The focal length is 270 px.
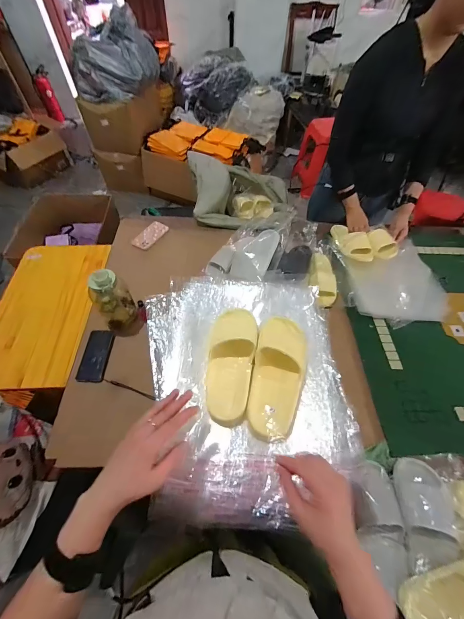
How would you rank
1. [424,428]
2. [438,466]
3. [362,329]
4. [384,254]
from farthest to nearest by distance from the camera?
[384,254]
[362,329]
[424,428]
[438,466]

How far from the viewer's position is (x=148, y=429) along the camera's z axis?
37.7 cm

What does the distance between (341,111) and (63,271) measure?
3.913 feet

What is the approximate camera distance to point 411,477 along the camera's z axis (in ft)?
2.073

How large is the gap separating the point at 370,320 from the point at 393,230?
1.500ft

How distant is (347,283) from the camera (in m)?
1.016

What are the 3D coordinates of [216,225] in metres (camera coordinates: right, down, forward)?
(-0.073, -0.385, 1.240)

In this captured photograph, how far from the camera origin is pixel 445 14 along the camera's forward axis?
0.741m

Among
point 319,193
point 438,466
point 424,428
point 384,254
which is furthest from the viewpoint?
point 319,193

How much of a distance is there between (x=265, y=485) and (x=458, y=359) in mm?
857

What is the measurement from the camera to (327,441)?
1.550 ft

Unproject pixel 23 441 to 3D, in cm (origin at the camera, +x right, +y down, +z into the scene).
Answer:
(-62.9, 39.9, 81.7)

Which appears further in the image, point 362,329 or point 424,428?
point 362,329

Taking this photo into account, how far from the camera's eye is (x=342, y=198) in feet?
3.657

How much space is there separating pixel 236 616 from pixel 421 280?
1079mm

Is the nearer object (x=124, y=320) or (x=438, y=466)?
(x=438, y=466)

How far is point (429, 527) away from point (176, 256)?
3.839 ft

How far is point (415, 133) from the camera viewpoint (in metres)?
1.009

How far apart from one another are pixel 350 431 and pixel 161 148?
8.344 feet

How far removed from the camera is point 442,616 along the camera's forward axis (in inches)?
20.28

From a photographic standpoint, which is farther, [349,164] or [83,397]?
[349,164]

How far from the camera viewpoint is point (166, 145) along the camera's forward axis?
7.510 feet

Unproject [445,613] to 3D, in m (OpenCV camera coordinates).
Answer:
(0.408, 0.580, 0.517)
